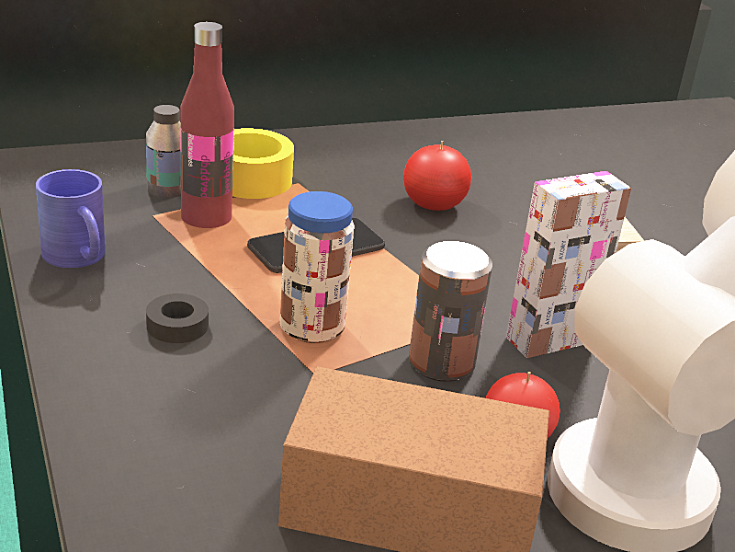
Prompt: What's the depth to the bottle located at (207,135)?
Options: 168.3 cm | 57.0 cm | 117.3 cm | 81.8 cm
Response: 117.3 cm

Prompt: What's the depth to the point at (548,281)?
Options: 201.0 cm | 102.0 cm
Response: 102.0 cm

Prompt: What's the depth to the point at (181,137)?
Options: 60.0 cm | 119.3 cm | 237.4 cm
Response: 119.3 cm

